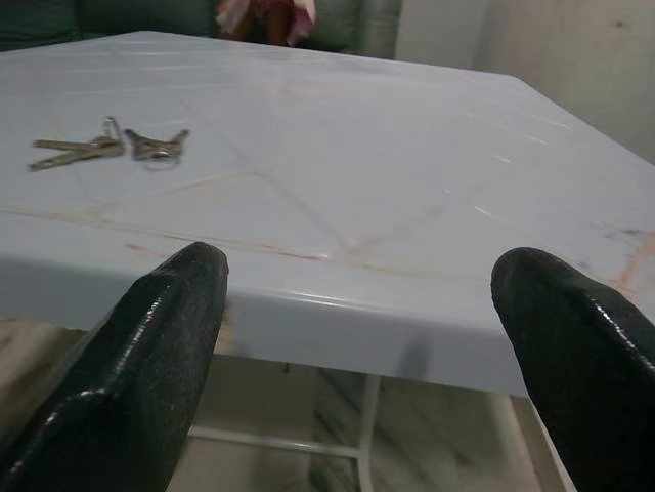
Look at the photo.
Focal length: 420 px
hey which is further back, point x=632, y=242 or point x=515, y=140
point x=515, y=140

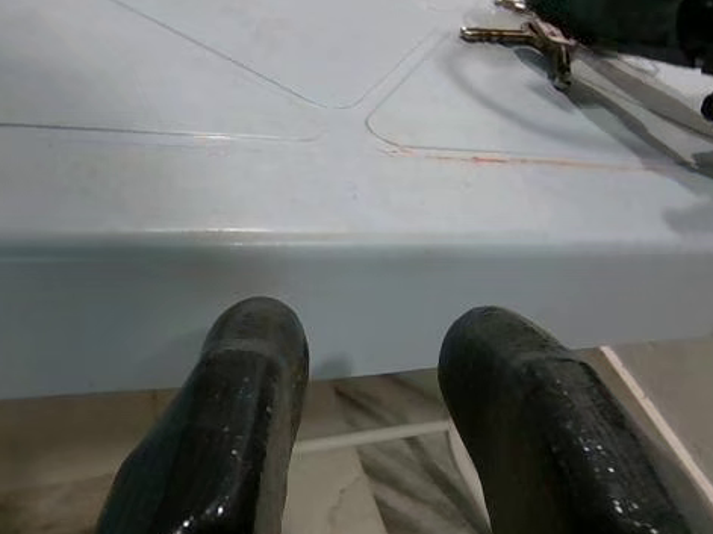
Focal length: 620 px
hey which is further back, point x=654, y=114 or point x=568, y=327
point x=654, y=114

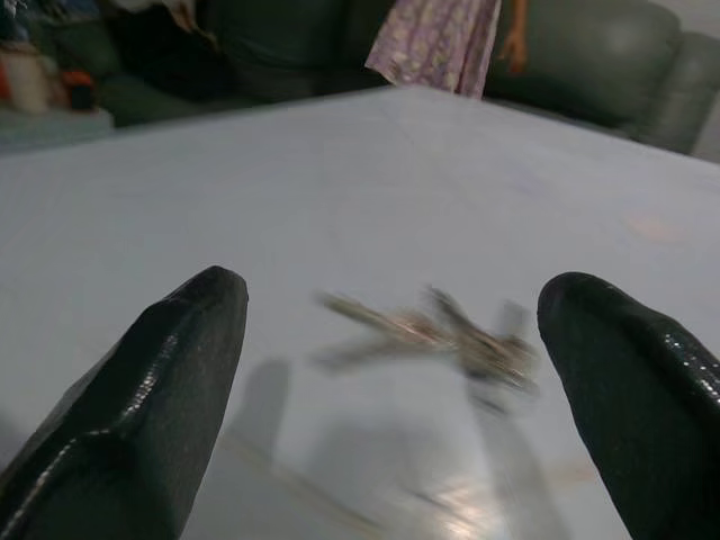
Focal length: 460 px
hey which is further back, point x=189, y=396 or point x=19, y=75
point x=19, y=75

